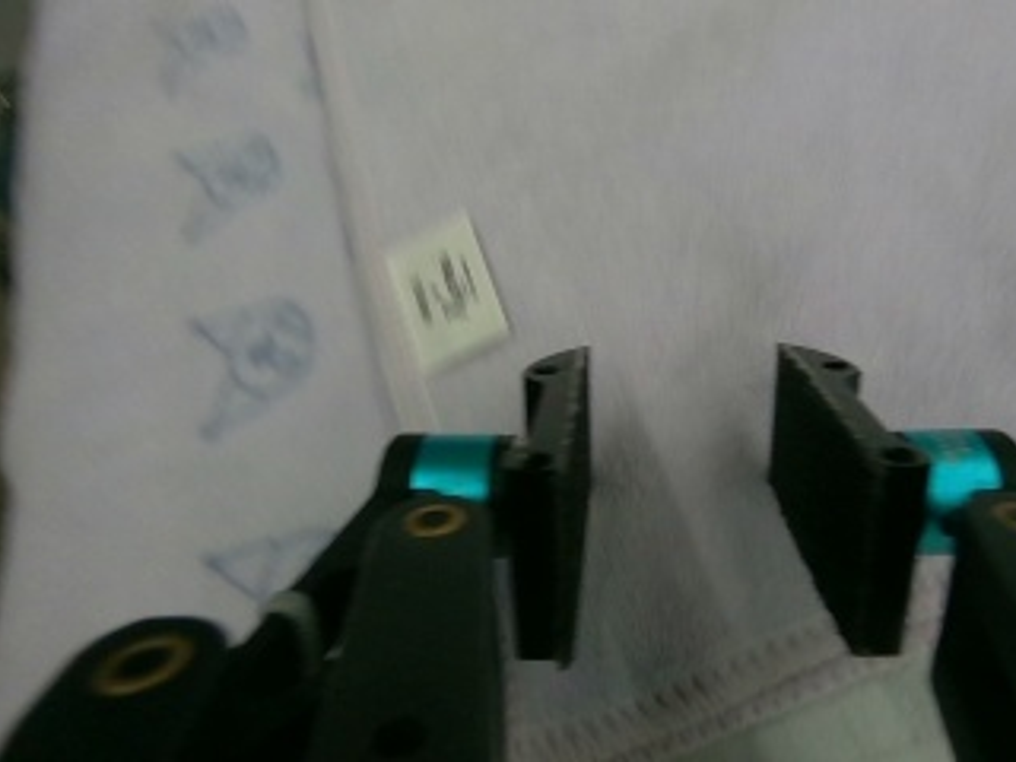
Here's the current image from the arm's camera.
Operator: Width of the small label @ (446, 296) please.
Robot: It's about 0.023 metres across.
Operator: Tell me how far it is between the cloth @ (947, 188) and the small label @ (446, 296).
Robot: Straight line: 0.121 metres.
